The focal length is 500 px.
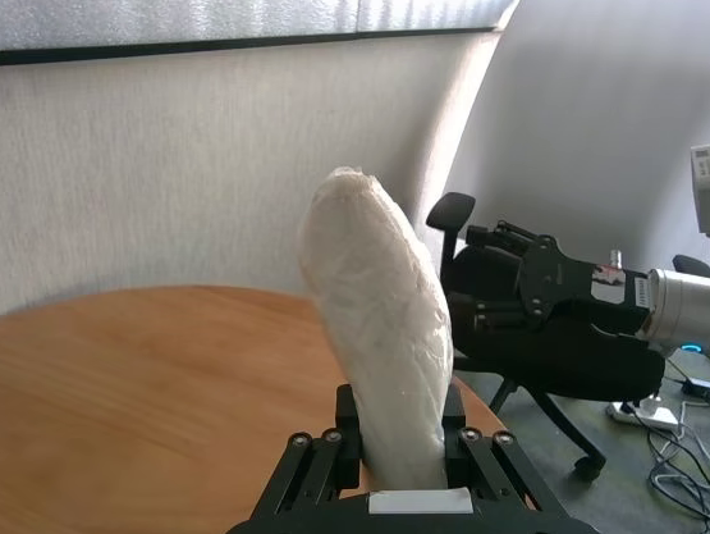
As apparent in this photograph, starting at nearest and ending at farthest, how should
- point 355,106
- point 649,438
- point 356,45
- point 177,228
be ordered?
point 177,228 → point 356,45 → point 355,106 → point 649,438

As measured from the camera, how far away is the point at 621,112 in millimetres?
1184

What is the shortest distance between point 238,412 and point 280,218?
0.46 meters

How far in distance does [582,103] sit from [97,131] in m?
1.11

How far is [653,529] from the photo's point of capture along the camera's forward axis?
1205mm

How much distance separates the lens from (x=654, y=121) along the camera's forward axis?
1.16m

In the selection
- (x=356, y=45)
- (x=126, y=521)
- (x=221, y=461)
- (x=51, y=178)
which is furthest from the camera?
(x=356, y=45)

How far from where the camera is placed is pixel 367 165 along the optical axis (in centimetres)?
104.1

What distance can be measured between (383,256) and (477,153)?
127.2 cm

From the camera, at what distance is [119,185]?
56.2cm

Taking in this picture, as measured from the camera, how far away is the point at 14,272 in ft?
1.64

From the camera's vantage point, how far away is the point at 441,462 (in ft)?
0.47

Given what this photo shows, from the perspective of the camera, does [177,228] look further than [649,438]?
No

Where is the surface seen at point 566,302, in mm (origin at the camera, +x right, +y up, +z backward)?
(164, -28, -385)

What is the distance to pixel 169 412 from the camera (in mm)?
427

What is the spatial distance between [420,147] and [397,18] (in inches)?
15.87

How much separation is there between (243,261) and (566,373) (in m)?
0.70

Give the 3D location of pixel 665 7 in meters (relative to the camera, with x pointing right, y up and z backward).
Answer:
(0.704, 0.588, -1.099)

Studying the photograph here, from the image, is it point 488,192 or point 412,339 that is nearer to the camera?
point 412,339

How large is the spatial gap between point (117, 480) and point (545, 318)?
1.110 ft

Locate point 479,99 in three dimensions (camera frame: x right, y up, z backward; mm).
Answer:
(327, 442, -1305)

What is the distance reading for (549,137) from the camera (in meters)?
1.26

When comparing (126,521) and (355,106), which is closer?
(126,521)
